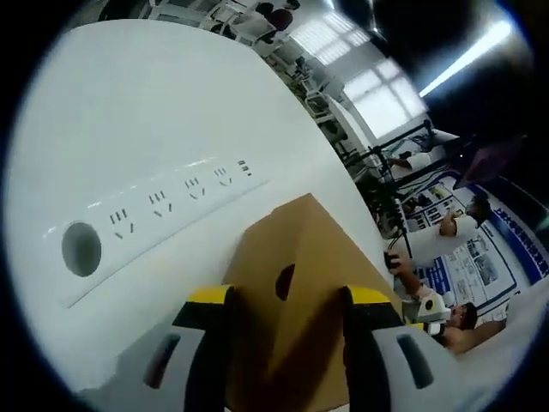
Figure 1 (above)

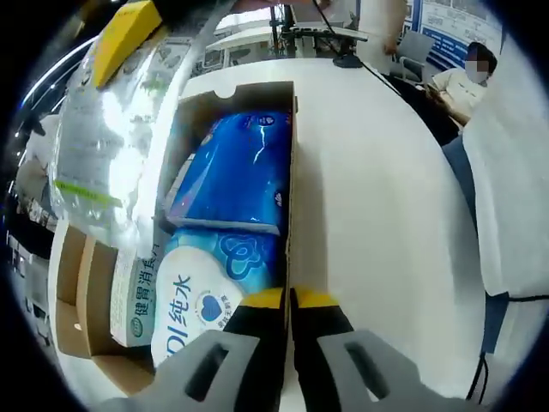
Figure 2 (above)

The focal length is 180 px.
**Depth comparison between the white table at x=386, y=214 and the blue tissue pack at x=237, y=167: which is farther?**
Farther: the white table

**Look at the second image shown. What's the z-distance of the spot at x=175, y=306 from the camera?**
8.6 cm, roughly.

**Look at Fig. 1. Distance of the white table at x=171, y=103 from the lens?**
It's about 18.0 cm away.

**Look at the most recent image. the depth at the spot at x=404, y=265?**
Roughly 14.3 cm.

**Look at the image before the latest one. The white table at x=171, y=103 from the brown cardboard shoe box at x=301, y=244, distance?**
About 24.5 cm.

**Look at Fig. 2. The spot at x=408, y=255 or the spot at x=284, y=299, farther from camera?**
The spot at x=408, y=255 is further away.

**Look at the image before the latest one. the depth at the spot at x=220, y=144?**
It's roughly 22.3 cm from the lens.

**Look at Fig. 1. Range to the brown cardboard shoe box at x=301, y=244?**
It's about 10.5 cm away.

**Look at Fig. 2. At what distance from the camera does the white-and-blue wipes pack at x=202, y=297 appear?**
9.0 cm from the camera.

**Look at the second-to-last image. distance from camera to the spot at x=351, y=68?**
Maybe 335.6 cm.

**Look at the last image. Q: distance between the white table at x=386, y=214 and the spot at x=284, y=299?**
The distance is about 14.4 cm.

